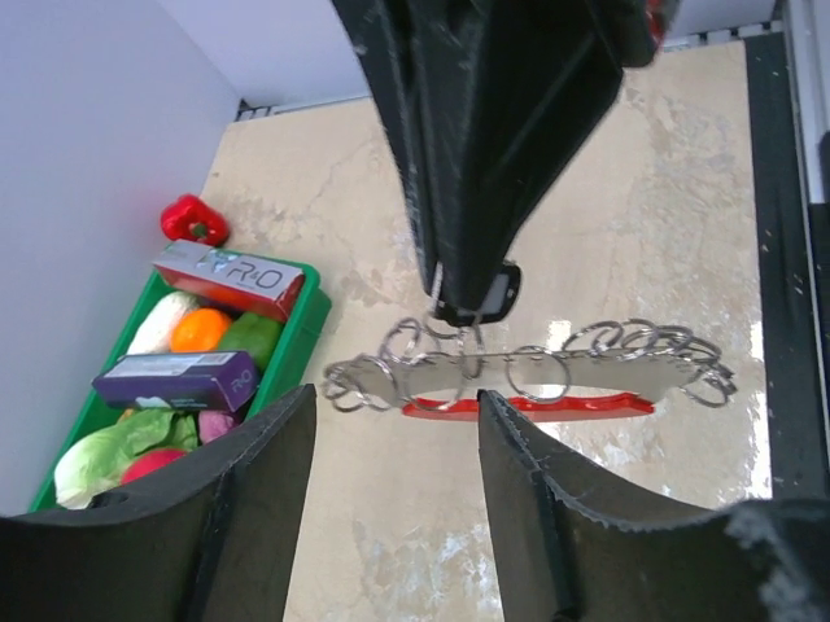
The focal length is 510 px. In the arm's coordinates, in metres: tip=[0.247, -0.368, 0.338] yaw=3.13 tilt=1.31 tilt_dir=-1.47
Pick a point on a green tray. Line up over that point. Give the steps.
Green tray: pixel (298, 340)
Going straight down, the gripper lands at: (562, 501)
Gap right in the picture ≈ -0.246 m
Gap up in the picture ≈ 0.165 m
Picture right, in the arm's axes = (cos(yaw), sin(yaw)) = (cos(3.13), sin(3.13)) = (-1.000, 0.012)
Picture up, in the arm's axes = (-sin(yaw), cos(yaw)) = (-0.012, -1.000)
Move = gap right × picture right + gap up × picture up = -0.246 × (-1.000, 0.012) + 0.165 × (-0.012, -1.000) = (0.244, -0.168) m
New position = tip + move = (0.247, -0.368) + (0.244, -0.168) = (0.491, -0.536) m
Distance to move = √(0.244² + (-0.168)²) = 0.296 m
Already lined up (within 0.02 m)? 0.296 ≥ 0.02, so no
